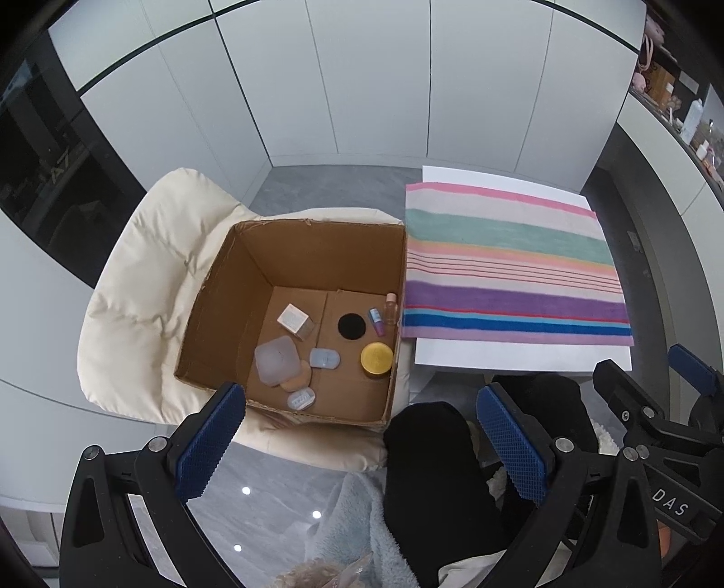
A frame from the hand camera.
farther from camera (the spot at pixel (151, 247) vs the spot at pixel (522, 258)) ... The spot at pixel (522, 258).
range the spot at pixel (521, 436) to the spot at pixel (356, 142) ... 62 inches.
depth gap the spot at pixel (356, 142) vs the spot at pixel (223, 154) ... 10 inches.
